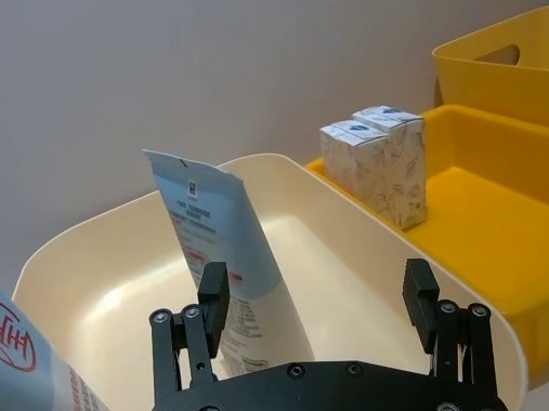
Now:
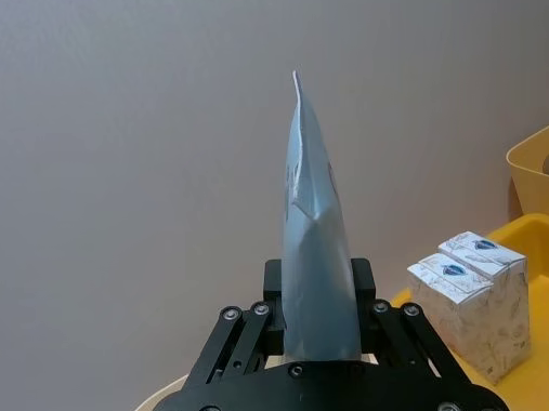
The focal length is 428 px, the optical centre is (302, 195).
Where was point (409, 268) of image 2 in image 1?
[322, 128]
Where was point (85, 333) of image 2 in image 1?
[7, 168]
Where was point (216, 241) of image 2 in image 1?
[142, 93]
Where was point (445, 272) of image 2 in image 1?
[351, 128]
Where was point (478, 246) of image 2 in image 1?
[385, 111]
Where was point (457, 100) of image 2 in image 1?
out of view
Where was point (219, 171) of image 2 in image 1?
[147, 20]
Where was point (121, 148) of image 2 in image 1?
out of view
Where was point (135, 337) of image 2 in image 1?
[59, 180]
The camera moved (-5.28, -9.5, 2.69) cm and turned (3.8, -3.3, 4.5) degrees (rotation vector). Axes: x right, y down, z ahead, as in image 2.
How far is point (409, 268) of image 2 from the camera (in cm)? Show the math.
Same point in image 1: (322, 128)
Lens distortion: small
With the camera's turn undone = (322, 128) rotated by (-3.8, 3.3, -4.5) degrees = (342, 154)
Shift in y = 154 − 268 = -114 px
Pixels from centre = 154 − 195 = -41 px
Depth = (focal length × move down − pixels from centre × move ahead) / shift = (428 × (-9.5) − (-41) × 2.69) / (-114) = (-4066 − (-110.29)) / (-114) = -3955.71 / (-114) = 34.7 cm
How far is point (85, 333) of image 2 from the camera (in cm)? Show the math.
Same point in image 1: (7, 168)
Lens distortion: small
With the camera's turn undone = (7, 168) rotated by (-3.8, 3.3, -4.5) degrees = (42, 218)
Shift in y = 218 − 333 = -115 px
Pixels from centre = 218 − 195 = 23 px
Depth = (focal length × move down − pixels from centre × move ahead) / shift = (428 × (-9.5) − 23 × 2.69) / (-115) = (-4066 − 61.87) / (-115) = -4127.87 / (-115) = 35.9 cm
